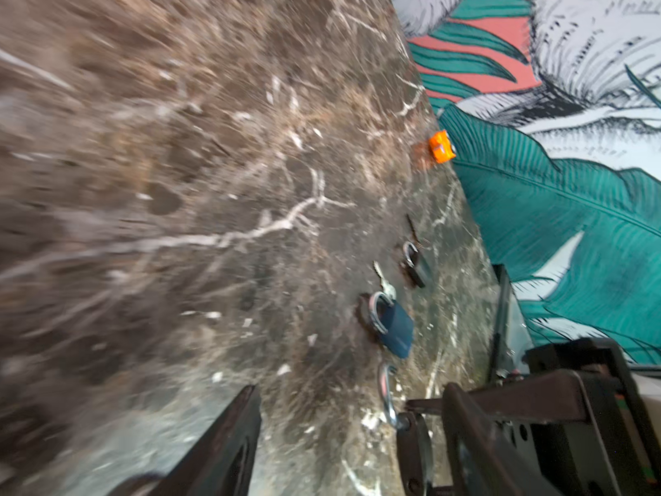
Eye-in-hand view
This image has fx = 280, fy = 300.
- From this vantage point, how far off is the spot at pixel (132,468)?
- 0.120 m.
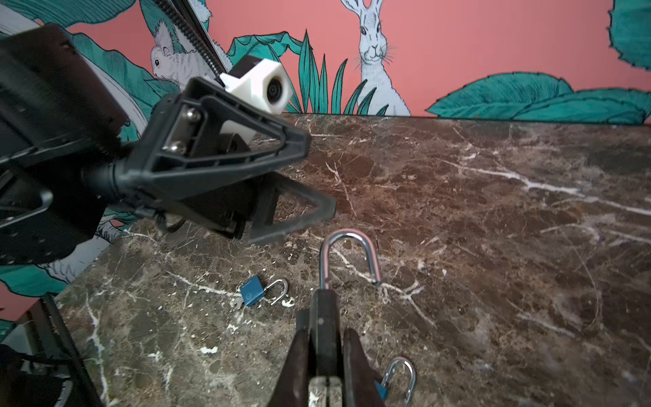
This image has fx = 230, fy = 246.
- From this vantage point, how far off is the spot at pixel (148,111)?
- 0.644 m.
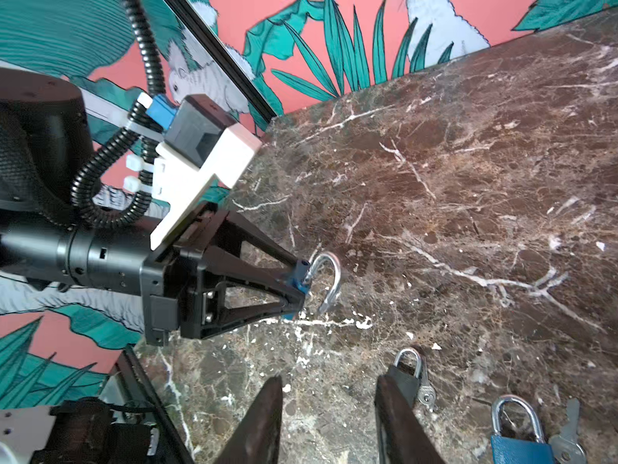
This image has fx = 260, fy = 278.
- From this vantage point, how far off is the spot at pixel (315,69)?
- 0.655 m.
